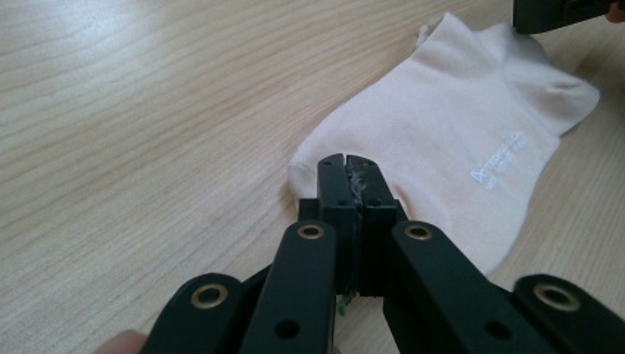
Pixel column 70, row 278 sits 0.090 metres from the camera.
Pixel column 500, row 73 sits 0.167 metres from the camera.
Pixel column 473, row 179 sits 0.128 metres from the camera.
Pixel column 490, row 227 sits 0.107 metres from the camera.
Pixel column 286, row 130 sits 0.134 metres from the camera.
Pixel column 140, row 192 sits 0.107 metres from the camera.
